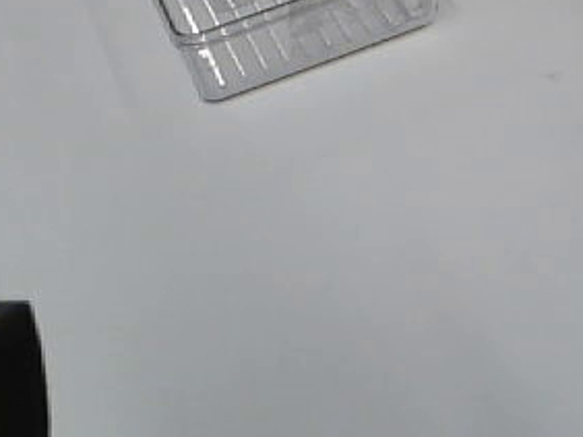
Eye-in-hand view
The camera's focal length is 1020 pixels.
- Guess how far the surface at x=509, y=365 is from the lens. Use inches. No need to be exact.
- about 15 in
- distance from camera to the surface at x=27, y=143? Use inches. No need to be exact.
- about 18 in
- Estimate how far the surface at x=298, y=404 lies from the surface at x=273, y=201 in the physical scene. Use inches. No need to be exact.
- about 4 in
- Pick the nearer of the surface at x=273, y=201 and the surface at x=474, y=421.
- the surface at x=474, y=421
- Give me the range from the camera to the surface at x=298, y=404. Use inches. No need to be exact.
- about 15 in
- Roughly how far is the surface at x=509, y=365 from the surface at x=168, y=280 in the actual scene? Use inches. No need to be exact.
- about 5 in
